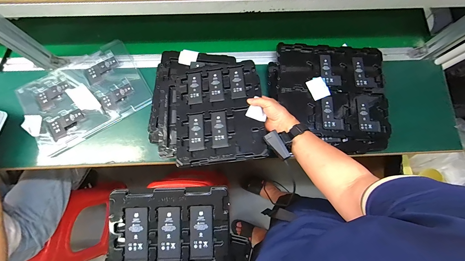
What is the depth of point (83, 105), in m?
0.636
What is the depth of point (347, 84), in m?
0.636
